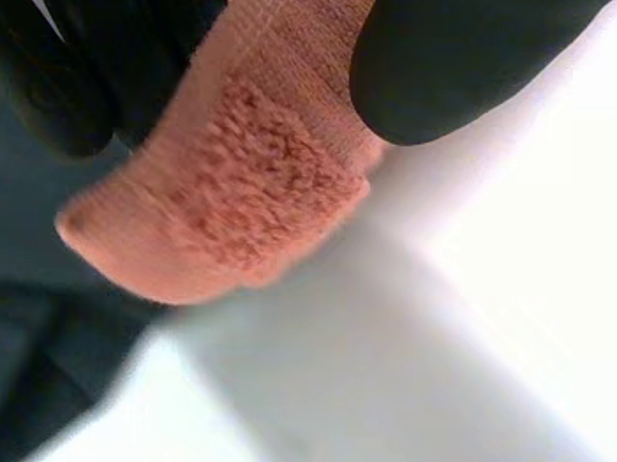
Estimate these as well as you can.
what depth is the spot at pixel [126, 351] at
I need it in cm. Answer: 26.8 cm
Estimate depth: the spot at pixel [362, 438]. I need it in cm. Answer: 23.0 cm
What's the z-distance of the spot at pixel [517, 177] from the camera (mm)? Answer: 243 mm
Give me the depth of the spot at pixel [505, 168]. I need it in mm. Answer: 246 mm
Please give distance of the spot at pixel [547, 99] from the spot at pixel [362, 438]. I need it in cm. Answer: 13.0 cm
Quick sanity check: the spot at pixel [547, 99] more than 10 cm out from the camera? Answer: yes
